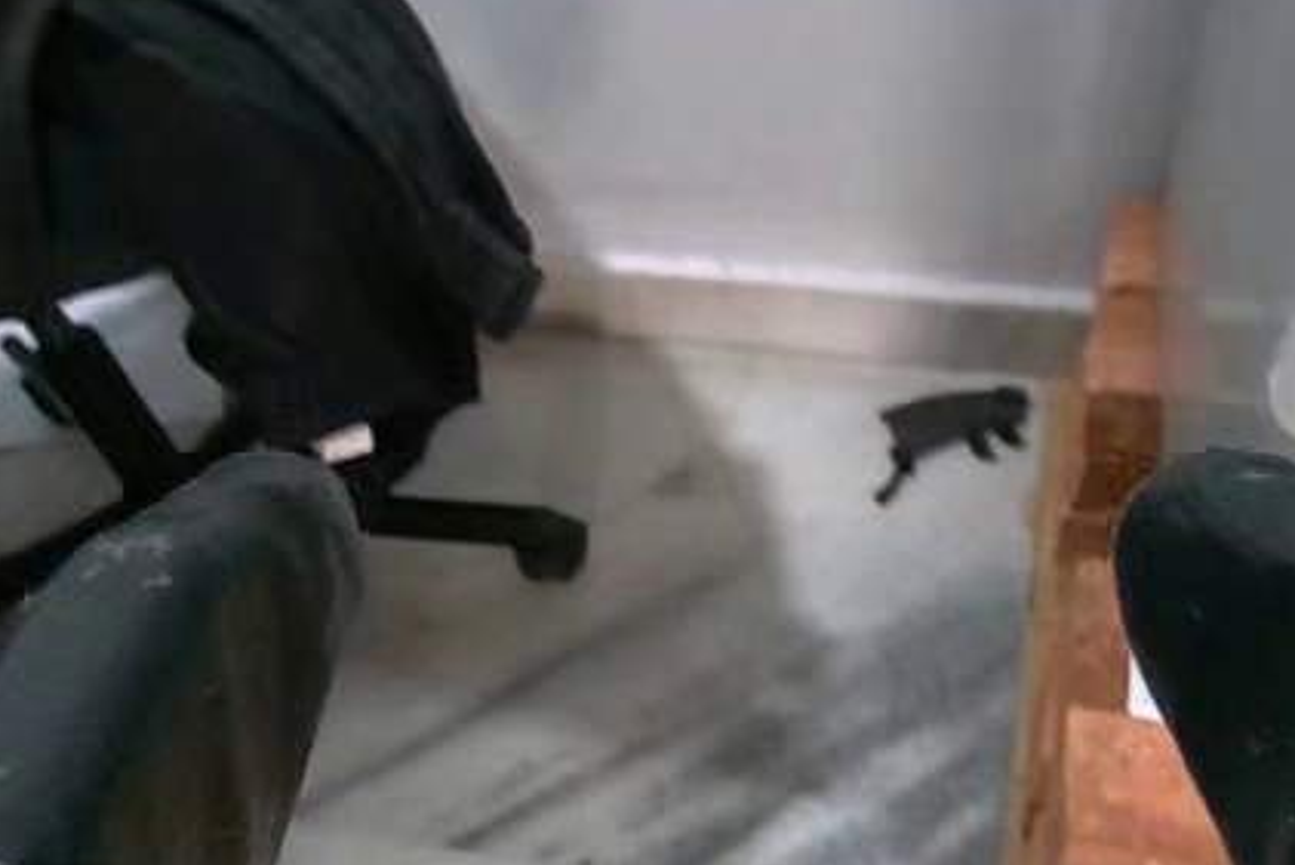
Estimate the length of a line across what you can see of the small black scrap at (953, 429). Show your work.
Physical span ~ 12.5 cm
Endpoints: (891, 454), (1028, 400)
Apparent span = sqrt((1028 - 891)**2 + (454 - 400)**2) = 147 px
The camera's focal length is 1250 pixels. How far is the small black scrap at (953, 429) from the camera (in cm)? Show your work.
Distance from the camera = focal length * physical span / apparent span = 1250 * 12.5 / 147 = 106.3 cm
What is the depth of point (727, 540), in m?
0.971
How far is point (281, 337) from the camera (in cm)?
52.5
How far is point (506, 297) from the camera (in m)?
0.631
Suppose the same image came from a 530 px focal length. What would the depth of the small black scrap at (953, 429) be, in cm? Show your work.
Distance from the camera = focal length * physical span / apparent span = 530 * 12.5 / 147 = 45.1 cm
